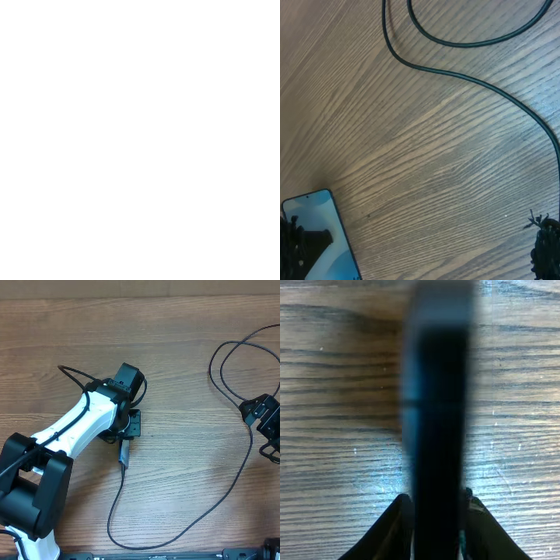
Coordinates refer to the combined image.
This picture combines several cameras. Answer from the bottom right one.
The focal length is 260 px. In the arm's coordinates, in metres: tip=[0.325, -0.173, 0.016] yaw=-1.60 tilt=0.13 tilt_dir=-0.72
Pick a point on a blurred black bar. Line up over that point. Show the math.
Blurred black bar: at (436, 408)
Spot straight below the gripper: (435, 478)
Gap right in the picture ≈ 0.001 m
Gap up in the picture ≈ 0.032 m
Picture right, in the arm's axes = (cos(yaw), sin(yaw)) = (cos(-1.60), sin(-1.60)) = (-0.029, -1.000)
Picture up, in the arm's axes = (-sin(yaw), cos(yaw)) = (1.000, -0.029)
Move = gap right × picture right + gap up × picture up = 0.001 × (-0.029, -1.000) + 0.032 × (1.000, -0.029) = (0.032, -0.002) m
Goal = tip + move = (0.325, -0.173) + (0.032, -0.002) = (0.357, -0.175) m
Length of the move = √(0.032² + (-0.002)²) = 0.032 m
Lined up to begin with (within 0.02 m)? 0.032 ≥ 0.02, so no
